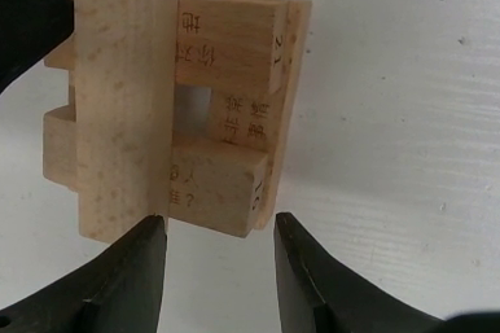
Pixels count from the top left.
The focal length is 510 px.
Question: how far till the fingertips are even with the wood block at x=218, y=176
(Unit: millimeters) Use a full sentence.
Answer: The forward offset of the wood block at x=218, y=176 from the gripper's fingertips along the approach axis is 13 mm.

